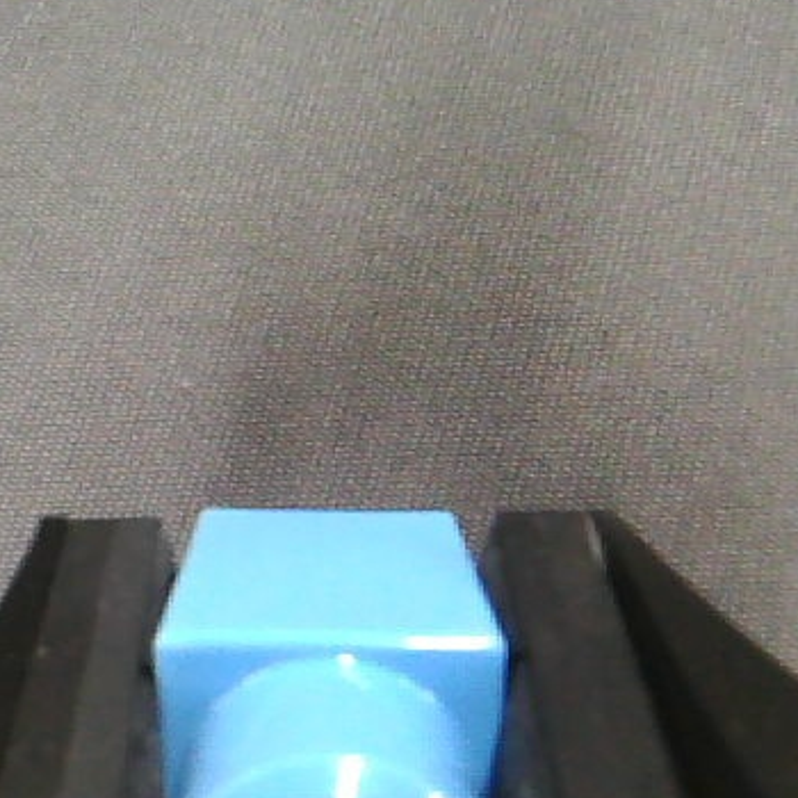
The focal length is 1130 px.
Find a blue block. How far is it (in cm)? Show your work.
Location: (331, 644)
Endpoints: (161, 687), (503, 695)
Span in pixels = sqrt((503 - 161)**2 + (695 - 687)**2) = 342 px
True span ~ 2.7 cm
Depth = focal length * true span / span in pixels = 1130 * 2.7 / 342 = 8.9 cm
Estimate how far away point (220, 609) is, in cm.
9.3
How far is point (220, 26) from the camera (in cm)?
30.0
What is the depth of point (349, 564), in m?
0.101
